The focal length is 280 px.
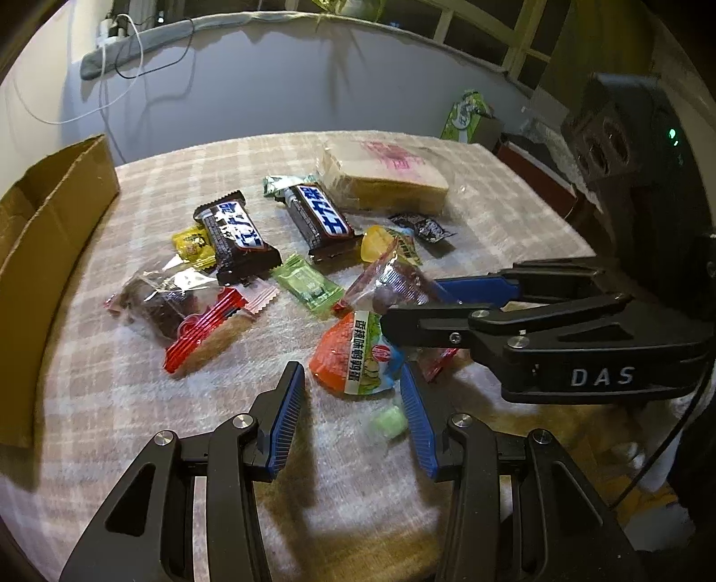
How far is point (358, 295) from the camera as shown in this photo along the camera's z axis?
0.458 ft

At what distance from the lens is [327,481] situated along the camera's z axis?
101mm

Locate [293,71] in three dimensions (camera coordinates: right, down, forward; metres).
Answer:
(-0.147, -0.562, 0.501)

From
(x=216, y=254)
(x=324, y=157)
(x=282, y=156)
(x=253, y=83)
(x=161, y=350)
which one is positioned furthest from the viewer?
(x=253, y=83)

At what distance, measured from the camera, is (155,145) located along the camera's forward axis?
0.490 meters

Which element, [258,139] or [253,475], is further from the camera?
[258,139]

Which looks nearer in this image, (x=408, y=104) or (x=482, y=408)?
(x=482, y=408)

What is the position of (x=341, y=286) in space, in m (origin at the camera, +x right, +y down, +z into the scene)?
(-0.007, -0.007, 0.166)

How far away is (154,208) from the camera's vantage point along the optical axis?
178mm

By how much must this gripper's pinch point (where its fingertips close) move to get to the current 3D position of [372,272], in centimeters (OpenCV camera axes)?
(1.1, -4.8, 1.2)

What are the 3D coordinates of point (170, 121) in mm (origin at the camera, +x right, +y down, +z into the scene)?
(-451, -434, 464)

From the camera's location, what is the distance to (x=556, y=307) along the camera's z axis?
7.7 cm

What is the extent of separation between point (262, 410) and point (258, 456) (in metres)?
0.020

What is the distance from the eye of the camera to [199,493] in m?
0.084

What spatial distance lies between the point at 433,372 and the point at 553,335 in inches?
3.18

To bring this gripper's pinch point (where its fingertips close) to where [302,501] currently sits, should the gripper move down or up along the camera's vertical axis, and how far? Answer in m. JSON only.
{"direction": "down", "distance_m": 0.053}

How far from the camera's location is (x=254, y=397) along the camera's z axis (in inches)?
4.61

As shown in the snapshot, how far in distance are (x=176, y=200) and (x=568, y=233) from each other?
0.455 meters

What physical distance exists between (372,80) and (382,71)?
42 mm

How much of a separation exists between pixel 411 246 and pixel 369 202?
0.056m

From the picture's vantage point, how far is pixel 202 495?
3.30 inches

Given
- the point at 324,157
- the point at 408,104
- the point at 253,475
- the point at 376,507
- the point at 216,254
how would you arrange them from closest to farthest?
the point at 253,475 < the point at 376,507 < the point at 216,254 < the point at 324,157 < the point at 408,104

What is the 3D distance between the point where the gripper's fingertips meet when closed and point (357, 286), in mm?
43

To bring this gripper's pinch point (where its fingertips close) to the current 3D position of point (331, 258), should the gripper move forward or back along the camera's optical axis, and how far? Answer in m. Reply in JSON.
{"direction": "forward", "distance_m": 0.045}

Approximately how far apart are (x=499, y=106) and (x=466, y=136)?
297 mm

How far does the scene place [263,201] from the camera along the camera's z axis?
0.203 m

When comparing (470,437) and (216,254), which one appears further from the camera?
(216,254)
